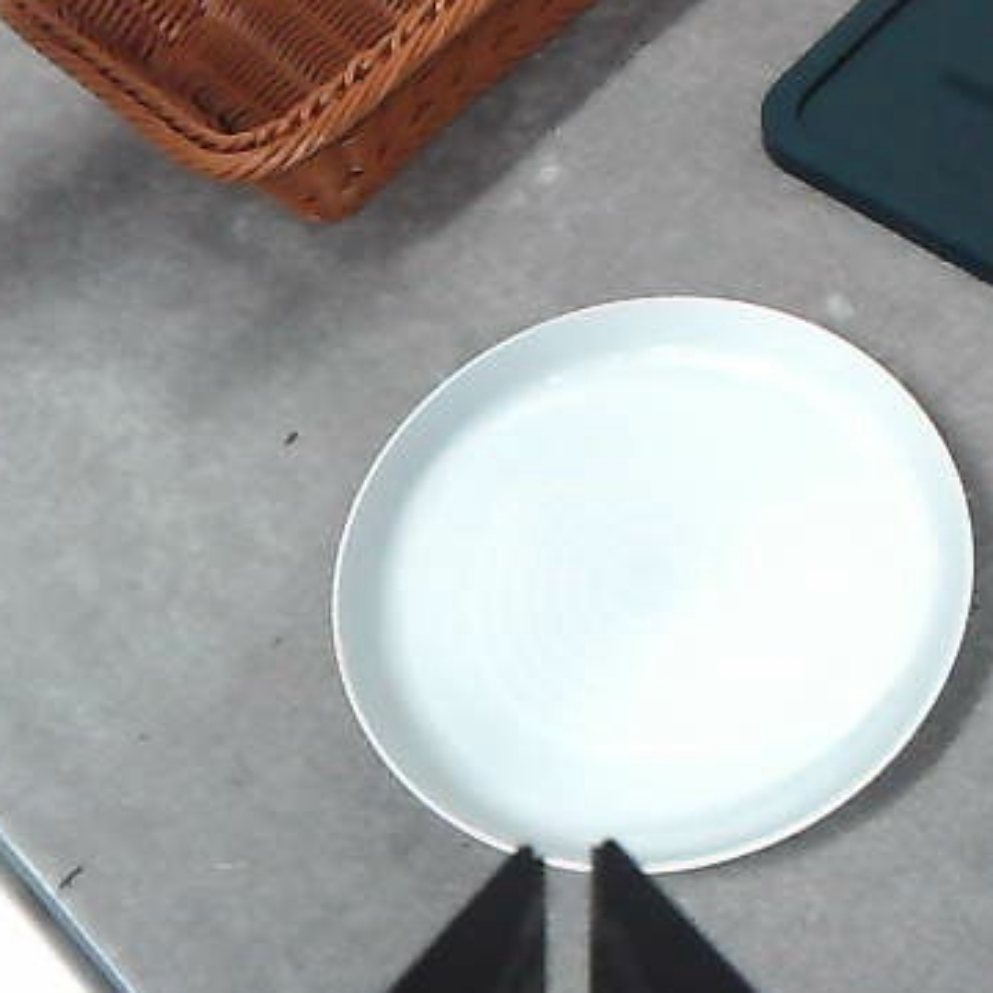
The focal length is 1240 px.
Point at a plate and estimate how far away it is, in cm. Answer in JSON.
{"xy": [655, 575], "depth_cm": 37.0}
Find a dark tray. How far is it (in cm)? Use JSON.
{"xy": [947, 108], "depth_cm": 42.2}
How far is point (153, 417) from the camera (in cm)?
44.4
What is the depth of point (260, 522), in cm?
41.4
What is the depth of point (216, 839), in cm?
36.6
